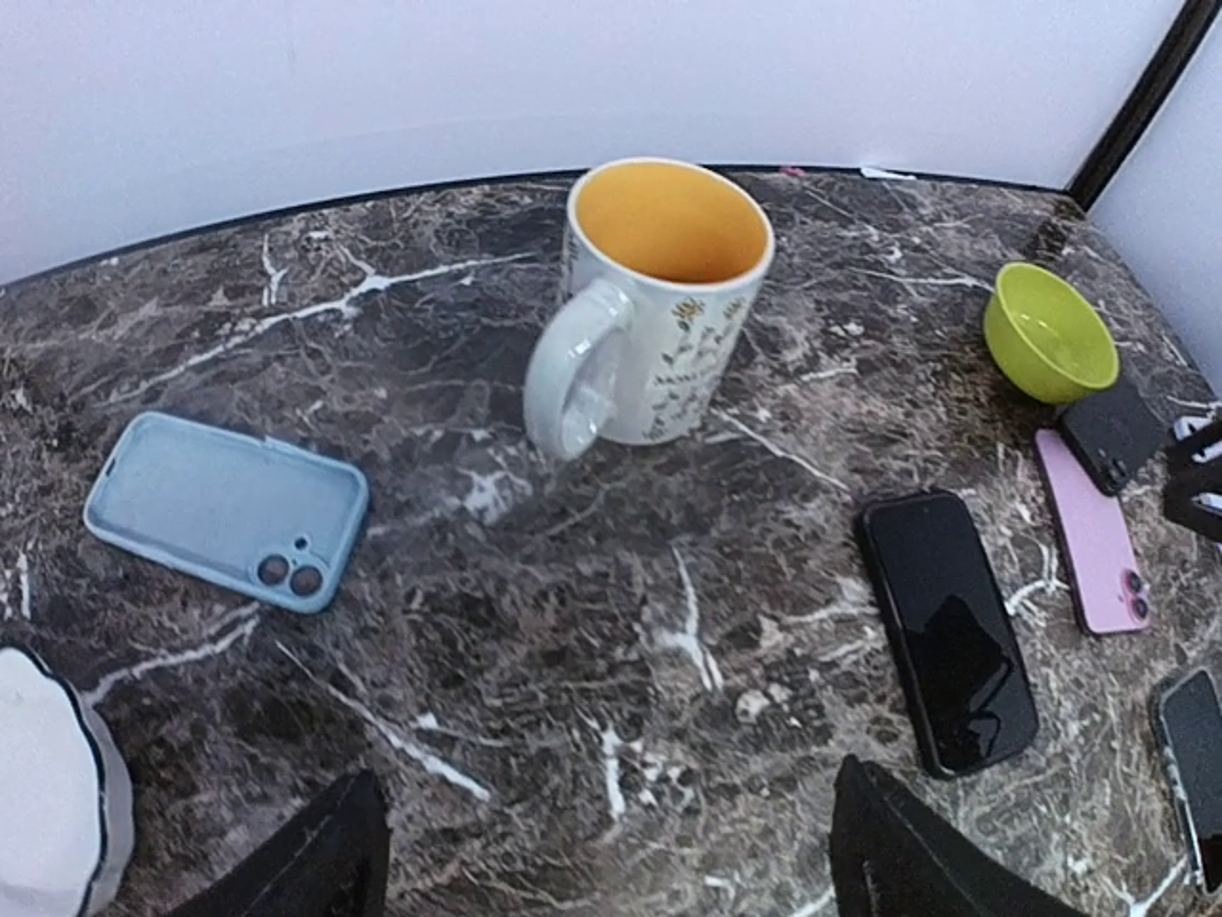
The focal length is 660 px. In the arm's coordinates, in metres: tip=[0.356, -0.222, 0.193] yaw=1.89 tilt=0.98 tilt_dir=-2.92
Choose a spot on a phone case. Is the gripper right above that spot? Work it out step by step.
Phone case: at (256, 516)
Spot straight below the gripper: (549, 818)
Error right in the picture ≈ -0.147 m
Error up in the picture ≈ 0.129 m
Picture right, in the arm's axes = (cos(yaw), sin(yaw)) = (cos(1.89), sin(1.89)) = (-0.314, 0.949)
Picture up, in the arm's axes = (-sin(yaw), cos(yaw)) = (-0.949, -0.314)
Move = error right × picture right + error up × picture up = -0.147 × (-0.314, 0.949) + 0.129 × (-0.949, -0.314) = (-0.076, -0.180) m
New position = tip + move = (0.356, -0.222) + (-0.076, -0.180) = (0.280, -0.402) m
Distance to move = √((-0.076)² + (-0.180)²) = 0.195 m
Lined up (within 0.02 m)? 0.195 ≥ 0.02, so no
